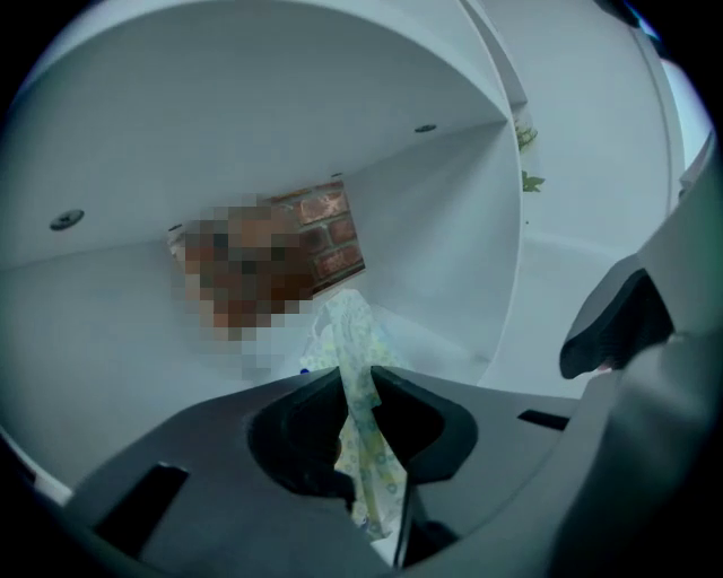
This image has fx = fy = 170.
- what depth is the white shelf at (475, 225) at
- Estimated at 12.2 centimetres.
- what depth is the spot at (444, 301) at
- Estimated at 19.0 centimetres.
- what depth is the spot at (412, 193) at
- Estimated at 15.8 centimetres.
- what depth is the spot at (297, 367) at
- Estimated at 23.4 centimetres.
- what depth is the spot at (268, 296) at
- Estimated at 31.4 centimetres.
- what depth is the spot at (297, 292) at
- Estimated at 34.8 centimetres.
